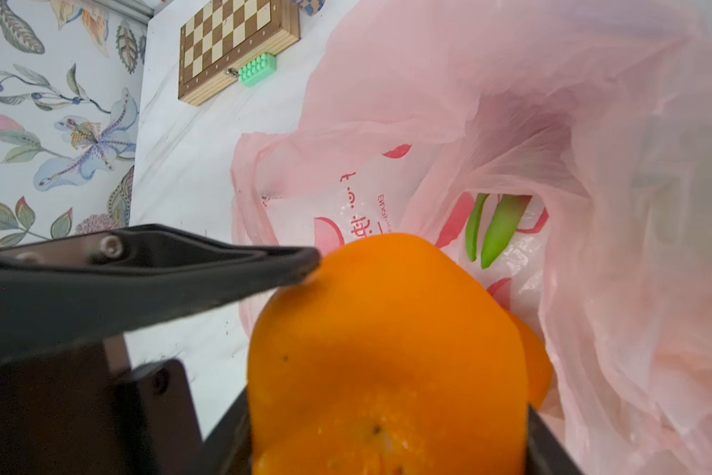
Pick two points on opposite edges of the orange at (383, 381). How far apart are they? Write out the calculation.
True span ≈ 5.9 cm
Edges: (247, 381), (527, 381)
Span in the image = 527 − 247 = 280 px
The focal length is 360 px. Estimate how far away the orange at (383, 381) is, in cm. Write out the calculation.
Distance from the camera = focal length × true span / span in the image = 360 × 5.9 / 280 = 7.6 cm
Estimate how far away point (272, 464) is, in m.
0.067
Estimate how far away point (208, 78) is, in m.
0.511
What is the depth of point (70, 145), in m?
0.668
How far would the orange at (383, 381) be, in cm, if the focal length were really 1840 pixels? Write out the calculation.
Distance from the camera = focal length × true span / span in the image = 1840 × 5.9 / 280 = 38.8 cm
